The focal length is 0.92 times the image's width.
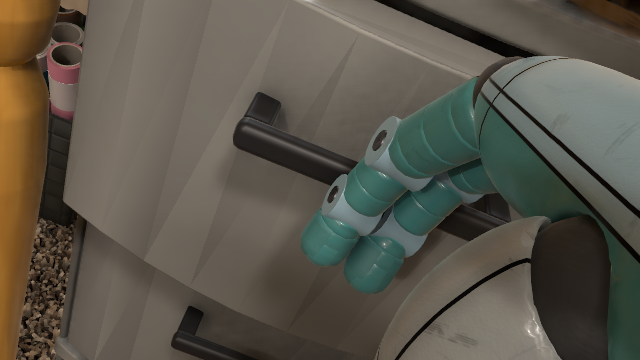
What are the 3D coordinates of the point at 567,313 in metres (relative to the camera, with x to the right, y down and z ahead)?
(0.034, 0.018, 0.081)

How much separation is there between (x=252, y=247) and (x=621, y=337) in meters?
0.235

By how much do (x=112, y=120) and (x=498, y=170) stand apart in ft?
0.732

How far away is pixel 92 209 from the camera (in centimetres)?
32.9

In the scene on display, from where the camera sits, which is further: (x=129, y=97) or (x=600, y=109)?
(x=129, y=97)

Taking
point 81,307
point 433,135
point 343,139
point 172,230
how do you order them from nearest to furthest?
point 433,135, point 343,139, point 172,230, point 81,307

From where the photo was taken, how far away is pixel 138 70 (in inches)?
10.56

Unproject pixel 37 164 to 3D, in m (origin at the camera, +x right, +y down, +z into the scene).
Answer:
(-0.158, -0.009, 0.331)

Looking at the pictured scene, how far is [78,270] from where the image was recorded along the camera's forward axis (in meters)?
0.449

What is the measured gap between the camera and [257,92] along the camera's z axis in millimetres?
248

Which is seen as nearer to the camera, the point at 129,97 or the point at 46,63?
the point at 129,97

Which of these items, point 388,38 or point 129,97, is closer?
point 388,38

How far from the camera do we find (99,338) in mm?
465

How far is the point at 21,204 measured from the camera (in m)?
0.338

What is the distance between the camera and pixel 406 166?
0.180 meters

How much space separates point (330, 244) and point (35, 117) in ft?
0.619

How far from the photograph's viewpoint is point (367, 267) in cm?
21.8

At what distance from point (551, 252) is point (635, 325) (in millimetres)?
17

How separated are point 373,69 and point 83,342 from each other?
1.223 ft

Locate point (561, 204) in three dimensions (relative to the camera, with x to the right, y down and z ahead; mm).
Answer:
(38, 4, 93)

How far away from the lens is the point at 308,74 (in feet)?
0.780

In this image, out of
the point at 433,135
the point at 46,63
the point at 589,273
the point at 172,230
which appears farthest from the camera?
the point at 46,63

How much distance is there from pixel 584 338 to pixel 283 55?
180mm
